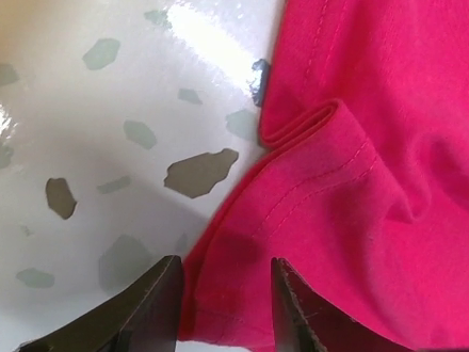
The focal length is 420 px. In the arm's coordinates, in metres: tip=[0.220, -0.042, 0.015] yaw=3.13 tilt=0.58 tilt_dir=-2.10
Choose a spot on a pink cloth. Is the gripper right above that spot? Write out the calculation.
Pink cloth: pixel (417, 188)
Where the gripper would land: (221, 259)
Gap right in the picture ≈ 0.079 m
Gap up in the picture ≈ 0.021 m
Picture right, in the arm's axes = (cos(yaw), sin(yaw)) = (cos(3.13), sin(3.13)) = (-1.000, 0.012)
Picture up, in the arm's axes = (-sin(yaw), cos(yaw)) = (-0.012, -1.000)
Move = gap right × picture right + gap up × picture up = 0.079 × (-1.000, 0.012) + 0.021 × (-0.012, -1.000) = (-0.079, -0.020) m
Goal = tip + move = (0.220, -0.042) + (-0.079, -0.020) = (0.141, -0.062) m
Distance to move = √((-0.079)² + (-0.020)²) = 0.081 m
Lined up (within 0.02 m)? 0.081 ≥ 0.02, so no
